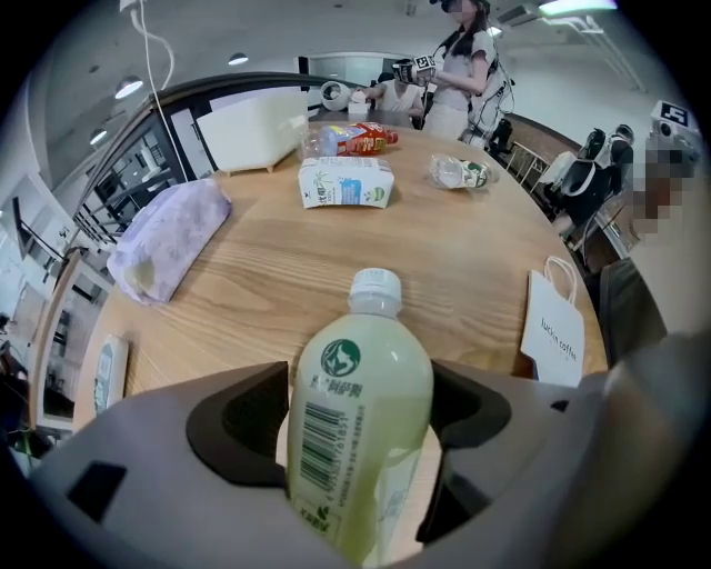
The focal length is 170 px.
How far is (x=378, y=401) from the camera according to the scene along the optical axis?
0.065m

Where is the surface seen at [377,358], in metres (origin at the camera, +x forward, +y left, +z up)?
(0.074, -0.011, -0.037)

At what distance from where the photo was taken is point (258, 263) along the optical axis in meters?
0.135

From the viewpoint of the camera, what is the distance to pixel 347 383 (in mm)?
69

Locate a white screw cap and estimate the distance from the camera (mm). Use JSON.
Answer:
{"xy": [376, 286], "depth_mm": 98}

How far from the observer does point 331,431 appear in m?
0.061

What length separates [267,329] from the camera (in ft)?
0.349

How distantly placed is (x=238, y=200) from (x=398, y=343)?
0.820ft

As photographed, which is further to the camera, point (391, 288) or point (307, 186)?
point (307, 186)

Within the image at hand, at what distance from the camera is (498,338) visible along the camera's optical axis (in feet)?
0.368

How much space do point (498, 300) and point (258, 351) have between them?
210 millimetres

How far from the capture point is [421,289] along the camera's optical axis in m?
0.134

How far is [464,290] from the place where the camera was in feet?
0.449

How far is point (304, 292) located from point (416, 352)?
8.7 cm

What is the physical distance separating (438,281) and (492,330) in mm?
65

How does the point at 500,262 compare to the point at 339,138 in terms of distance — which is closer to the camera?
the point at 500,262

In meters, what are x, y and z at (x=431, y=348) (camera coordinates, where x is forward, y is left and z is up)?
(0.107, -0.055, -0.049)
